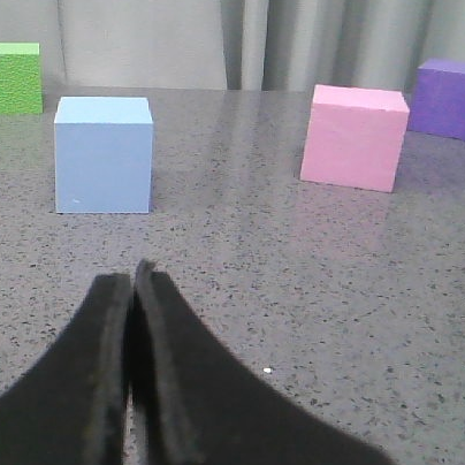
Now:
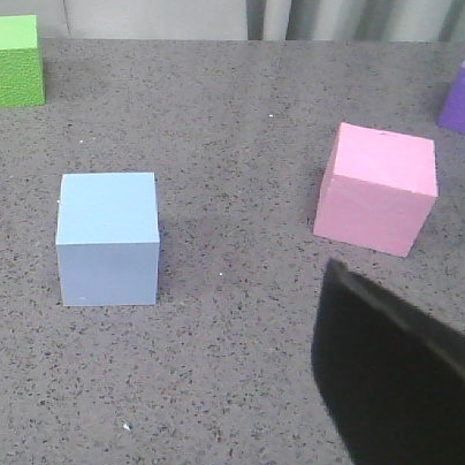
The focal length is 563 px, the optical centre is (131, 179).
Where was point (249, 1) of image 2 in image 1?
[227, 57]
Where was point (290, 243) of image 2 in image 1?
[278, 184]
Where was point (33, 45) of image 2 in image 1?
[37, 54]
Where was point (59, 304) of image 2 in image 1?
[52, 212]
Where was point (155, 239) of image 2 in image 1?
[150, 122]
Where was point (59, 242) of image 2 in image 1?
[57, 121]
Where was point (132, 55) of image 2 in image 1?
[124, 94]
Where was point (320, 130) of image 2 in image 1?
[299, 130]
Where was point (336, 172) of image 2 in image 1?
[314, 103]
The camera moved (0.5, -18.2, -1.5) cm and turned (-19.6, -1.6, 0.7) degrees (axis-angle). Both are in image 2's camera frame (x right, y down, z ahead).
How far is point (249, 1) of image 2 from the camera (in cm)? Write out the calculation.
Same point in image 1: (227, 57)
Lens distortion: small
Corrected for the turn = (227, 57) rotated by (19.6, 1.6, -0.7) degrees = (256, -173)
Parallax in y = -173 - 1 = -174 px
Pixels from centre = -173 - 179 = -352 px
Depth = (focal length * move down - pixels from centre * move ahead) / parallax = (563 * (-18.2) - (-352) * (-1.5)) / (-174) = (-10246.6 - 528) / (-174) = -10774.6 / (-174) = 61.9 cm
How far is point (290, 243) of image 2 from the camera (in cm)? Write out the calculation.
Same point in image 1: (278, 184)
Lens distortion: small
Corrected for the turn = (278, 184) rotated by (19.6, 1.6, -0.7) degrees = (303, -19)
Parallax in y = -19 - 243 = -262 px
Pixels from centre = -19 - 179 = -198 px
Depth = (focal length * move down - pixels from centre * move ahead) / parallax = (563 * (-18.2) - (-198) * (-1.5)) / (-262) = (-10246.6 - 297) / (-262) = -10543.6 / (-262) = 40.2 cm
